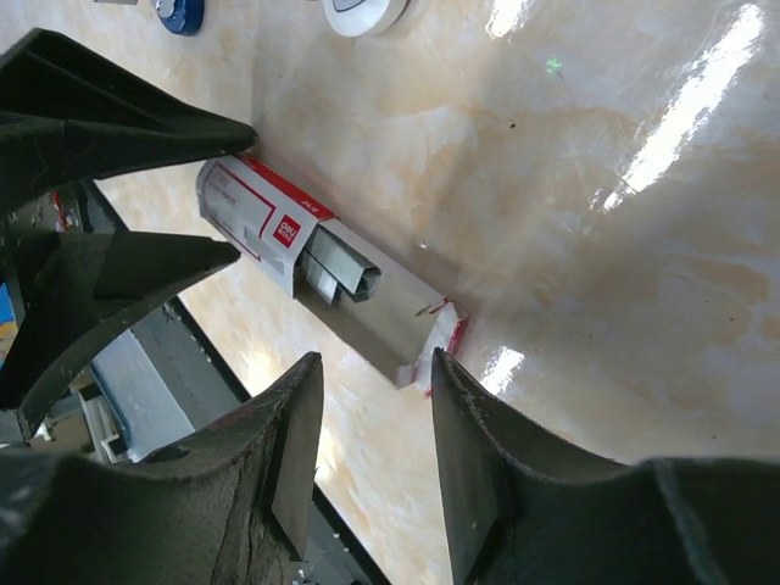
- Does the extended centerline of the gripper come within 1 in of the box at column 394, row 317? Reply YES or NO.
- YES
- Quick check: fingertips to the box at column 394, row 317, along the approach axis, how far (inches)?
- The box at column 394, row 317 is 1.1 in ahead.
